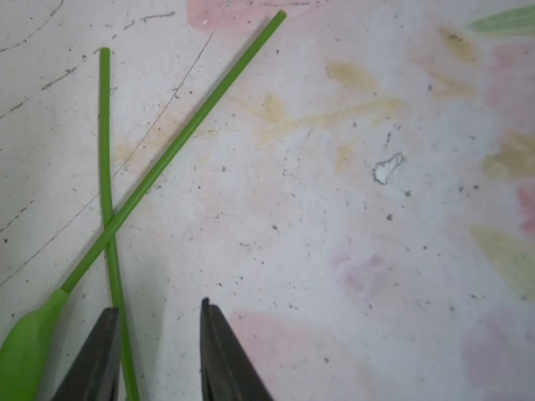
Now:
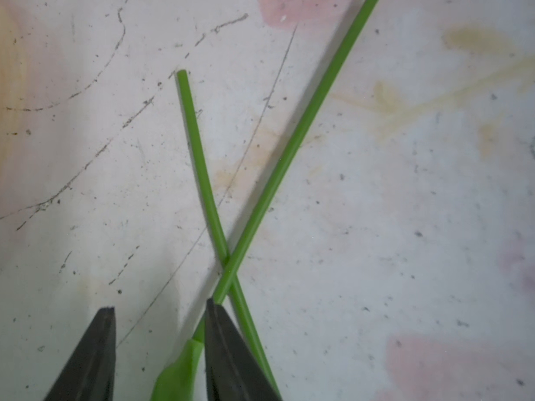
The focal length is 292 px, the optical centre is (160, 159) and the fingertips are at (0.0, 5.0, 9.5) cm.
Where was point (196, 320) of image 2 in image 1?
[68, 274]
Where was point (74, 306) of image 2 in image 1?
out of view
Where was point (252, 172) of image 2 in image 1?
[149, 151]
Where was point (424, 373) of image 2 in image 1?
[255, 344]
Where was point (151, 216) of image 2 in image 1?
[50, 175]
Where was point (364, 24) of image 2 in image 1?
[265, 42]
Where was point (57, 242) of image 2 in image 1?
out of view
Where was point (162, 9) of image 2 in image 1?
out of view
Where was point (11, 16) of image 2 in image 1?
out of view
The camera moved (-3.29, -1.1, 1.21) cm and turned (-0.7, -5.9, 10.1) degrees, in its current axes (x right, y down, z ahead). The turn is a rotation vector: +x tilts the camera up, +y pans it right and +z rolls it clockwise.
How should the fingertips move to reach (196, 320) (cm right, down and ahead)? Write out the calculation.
In image 1: (68, 274)
Lens distortion: small
Without the rotation = (68, 274) rotated by (0.7, 5.9, -10.1) degrees = (121, 279)
Disparity in x = 121 - 196 = -75 px
Pixels from centre = 121 - 160 = -39 px
Depth = (focal length * move right - pixels from centre * move ahead) / disparity = (292 * (-3.29) - (-39) * 1.21) / (-75) = (-960.68 - (-47.19)) / (-75) = -913.49 / (-75) = 12.2 cm
Right of the camera: about 1.5 cm
Down from the camera: about 6.3 cm
Offset = (right, down, depth) - fingertips = (1.5, 6.3, 12.2) - (0.0, 5.0, 9.5) = (1.5, 1.3, 2.7) cm
Between the fingers? no
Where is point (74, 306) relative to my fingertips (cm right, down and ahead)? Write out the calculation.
In image 1: out of view, so can't triangulate
Estimated depth: about 13.5 cm
Right of the camera: about -4.0 cm
Down from the camera: about 6.4 cm
Offset = (right, down, depth) - fingertips = (-4.0, 6.4, 13.5) - (0.0, 5.0, 9.5) = (-4.0, 1.4, 4.0) cm
Between the fingers? no
